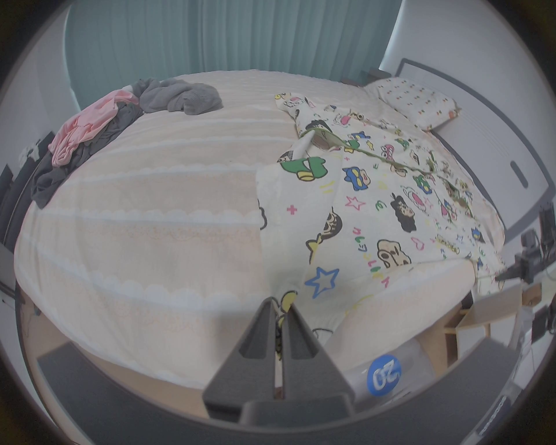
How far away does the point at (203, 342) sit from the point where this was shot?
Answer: 8.5 cm.
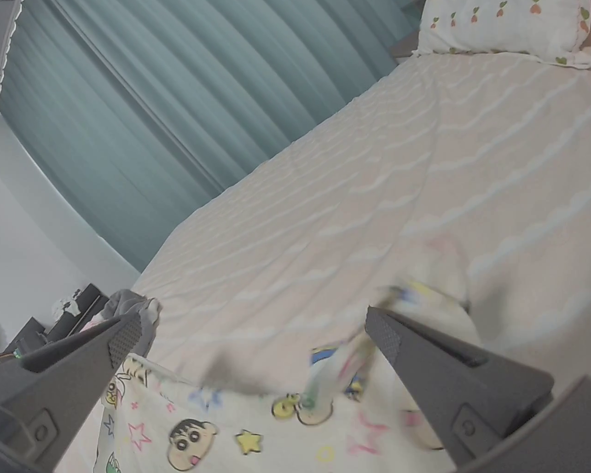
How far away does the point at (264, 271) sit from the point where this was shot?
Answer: 41.6 cm.
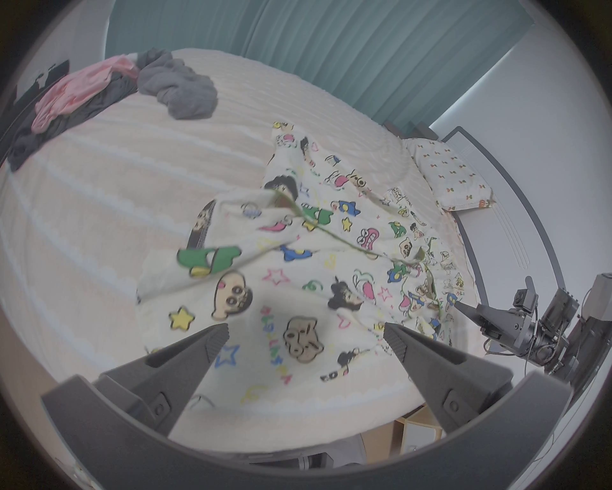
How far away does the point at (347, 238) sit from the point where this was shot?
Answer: 24.2 cm.
